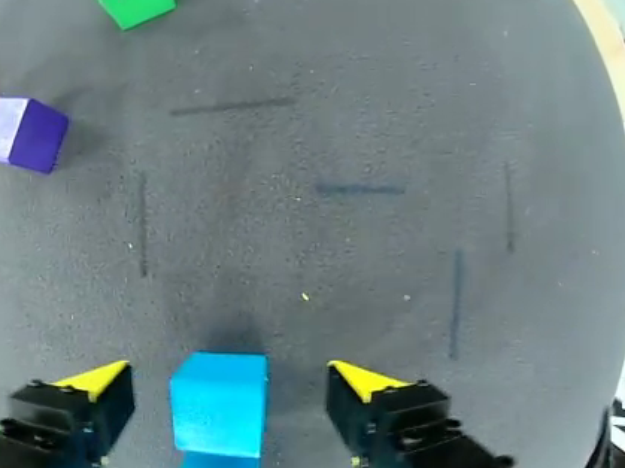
From the camera, how far is pixel (x=6, y=142)?
[1] 147 millimeters
[2] 78 millimeters

2

Nearer to camera: pixel (x=106, y=330), or pixel (x=463, y=459)?
[1] pixel (x=463, y=459)
[2] pixel (x=106, y=330)

1

How far is pixel (x=454, y=315) away from pixel (x=463, y=459)?
[1] 79 millimeters
[2] 129 millimeters
[3] 213 millimeters
[4] 351 millimeters

1

Tell me the distance from the viewpoint to pixel (x=72, y=18).
[1] 164 millimeters
[2] 110 millimeters
[3] 243 millimeters
[4] 361 millimeters

2

How far is pixel (x=454, y=315) from where the picture was taken?
[1] 273 millimeters
[2] 600 millimeters
[3] 124 millimeters
[4] 56 millimeters

3

Compute the depth of pixel (x=167, y=313) in camera coordinates.
[1] 1009 millimeters
[2] 234 millimeters
[3] 113 millimeters
[4] 486 millimeters

3

